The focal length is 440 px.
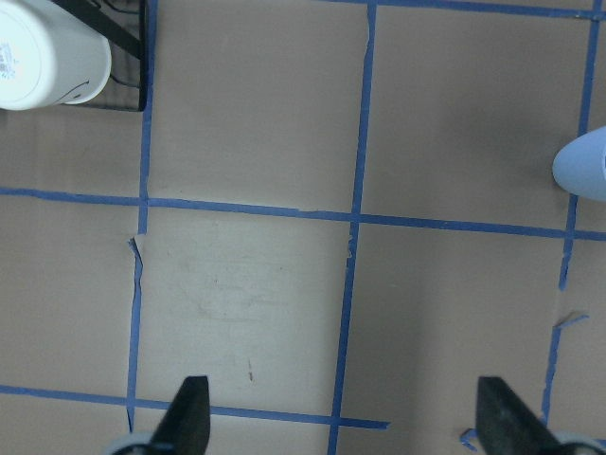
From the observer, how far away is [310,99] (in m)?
0.49

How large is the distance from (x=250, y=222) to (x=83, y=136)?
0.21 metres

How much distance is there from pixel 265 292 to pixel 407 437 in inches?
9.52

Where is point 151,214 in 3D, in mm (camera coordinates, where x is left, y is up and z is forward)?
(178, 14, 501)

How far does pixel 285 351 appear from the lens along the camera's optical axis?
0.51 meters

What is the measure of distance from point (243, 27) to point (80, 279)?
0.34 m

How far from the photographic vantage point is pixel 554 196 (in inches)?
19.56

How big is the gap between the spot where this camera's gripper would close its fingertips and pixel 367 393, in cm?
38.6

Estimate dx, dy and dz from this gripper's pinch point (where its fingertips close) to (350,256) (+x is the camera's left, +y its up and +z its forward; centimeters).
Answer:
(-3.8, 2.4, 34.3)

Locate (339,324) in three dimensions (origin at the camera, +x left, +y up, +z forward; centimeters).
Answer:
(-3.8, -11.4, 51.0)

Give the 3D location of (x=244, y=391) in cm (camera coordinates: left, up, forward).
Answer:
(7.4, -19.4, 51.6)

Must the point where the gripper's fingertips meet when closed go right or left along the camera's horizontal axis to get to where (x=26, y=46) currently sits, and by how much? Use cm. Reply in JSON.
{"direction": "left", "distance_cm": 23.0}

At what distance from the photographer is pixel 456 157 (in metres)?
0.49

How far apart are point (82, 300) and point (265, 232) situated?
0.23 meters

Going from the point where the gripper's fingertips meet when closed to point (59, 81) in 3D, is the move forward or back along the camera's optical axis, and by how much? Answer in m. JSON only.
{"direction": "forward", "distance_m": 0.206}

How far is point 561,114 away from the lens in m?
0.49

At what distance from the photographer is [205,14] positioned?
0.48 m

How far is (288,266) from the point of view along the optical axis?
50.5 cm

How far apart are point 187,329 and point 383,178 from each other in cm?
28.7

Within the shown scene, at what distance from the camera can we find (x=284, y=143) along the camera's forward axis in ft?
1.62

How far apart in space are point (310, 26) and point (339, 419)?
0.45 meters

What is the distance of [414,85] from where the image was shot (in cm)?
48.8
